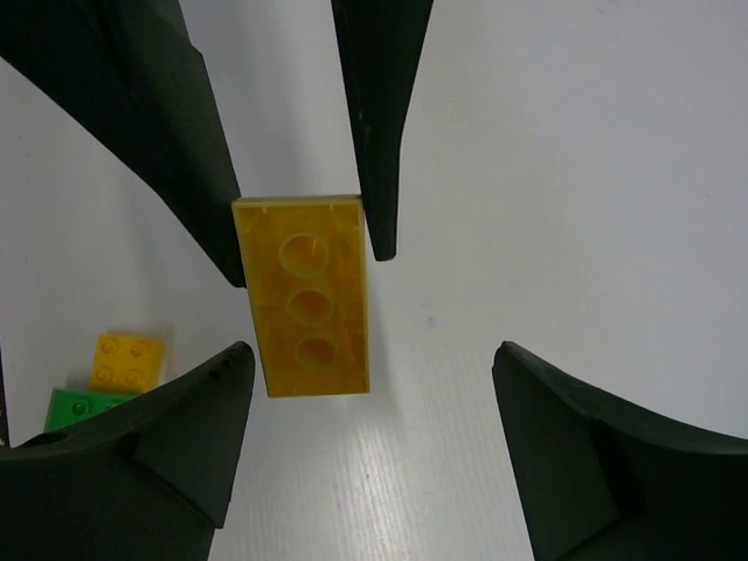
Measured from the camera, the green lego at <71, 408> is 0.241 metres away.
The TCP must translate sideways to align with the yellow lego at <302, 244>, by 0.017 metres to the left.
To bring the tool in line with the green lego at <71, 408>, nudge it left.
